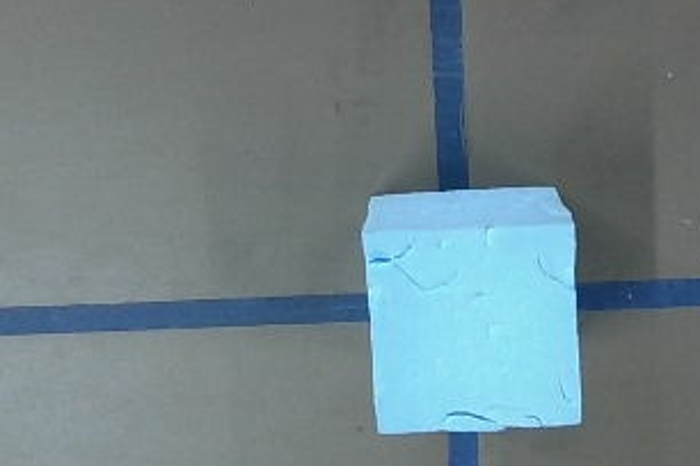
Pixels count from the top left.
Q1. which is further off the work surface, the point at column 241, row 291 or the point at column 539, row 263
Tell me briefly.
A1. It's the point at column 539, row 263.

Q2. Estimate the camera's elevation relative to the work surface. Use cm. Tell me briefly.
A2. It's 34.4 centimeters up.

